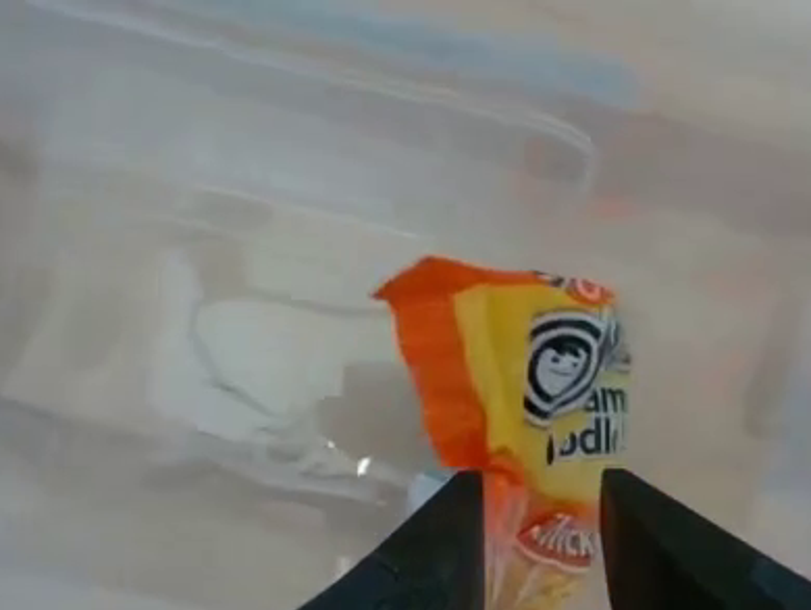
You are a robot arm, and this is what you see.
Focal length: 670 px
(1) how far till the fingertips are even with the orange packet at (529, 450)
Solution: 11 millimetres
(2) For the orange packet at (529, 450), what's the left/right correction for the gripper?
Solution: left by 3 millimetres
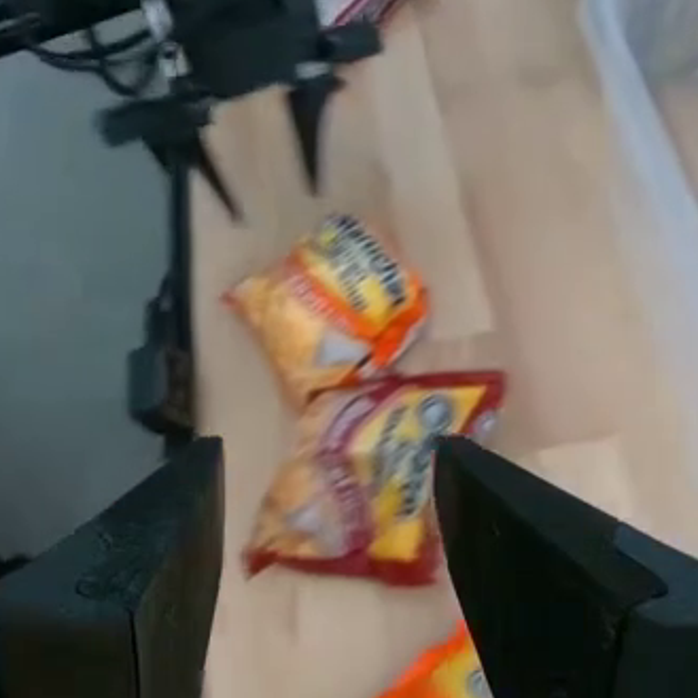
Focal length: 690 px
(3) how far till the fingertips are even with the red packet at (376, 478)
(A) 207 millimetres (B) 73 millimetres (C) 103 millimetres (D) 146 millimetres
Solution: (A)
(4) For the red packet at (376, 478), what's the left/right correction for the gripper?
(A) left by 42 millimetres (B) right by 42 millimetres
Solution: (B)
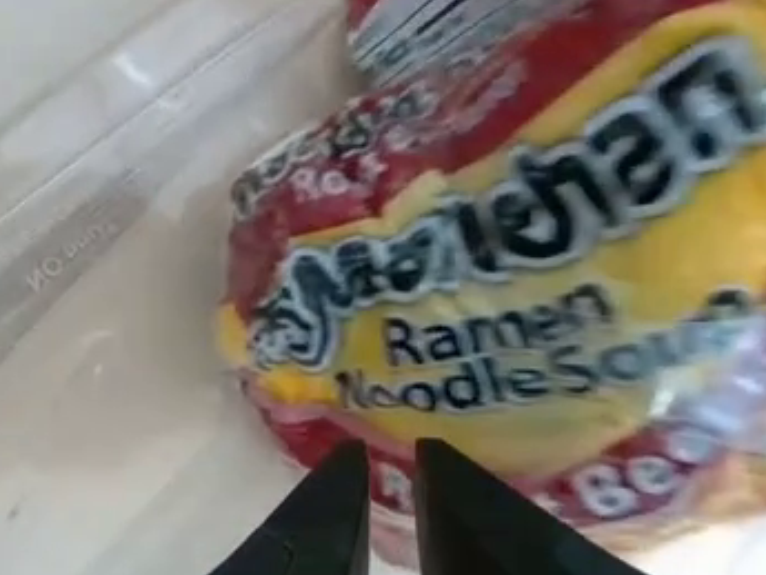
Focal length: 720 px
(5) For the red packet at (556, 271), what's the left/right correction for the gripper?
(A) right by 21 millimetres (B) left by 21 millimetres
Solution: (A)
